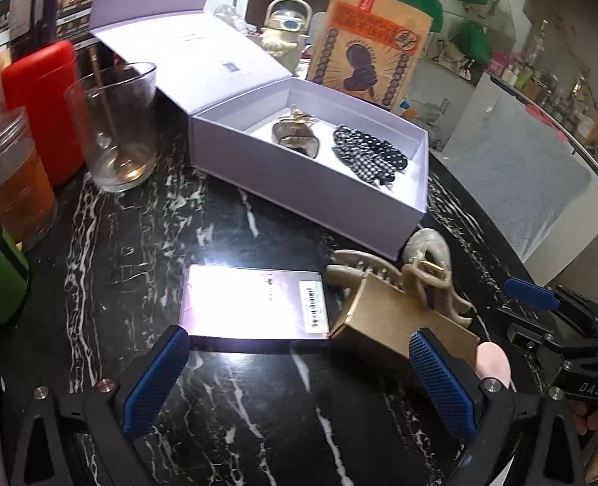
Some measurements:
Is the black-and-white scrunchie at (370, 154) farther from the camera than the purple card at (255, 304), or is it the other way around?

the black-and-white scrunchie

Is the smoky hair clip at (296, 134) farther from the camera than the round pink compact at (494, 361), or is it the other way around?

the smoky hair clip

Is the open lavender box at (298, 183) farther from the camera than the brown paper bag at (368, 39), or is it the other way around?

the brown paper bag

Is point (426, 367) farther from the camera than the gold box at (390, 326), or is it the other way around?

the gold box at (390, 326)

